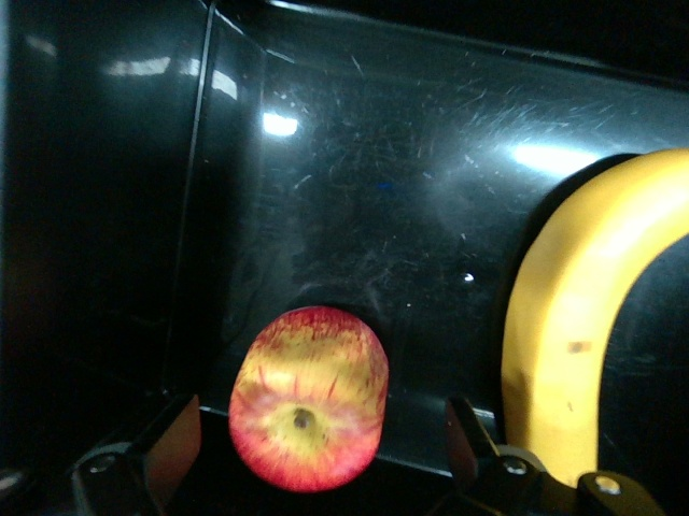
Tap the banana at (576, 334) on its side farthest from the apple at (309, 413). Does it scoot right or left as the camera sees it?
left
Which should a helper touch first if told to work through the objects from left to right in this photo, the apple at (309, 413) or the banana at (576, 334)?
the apple
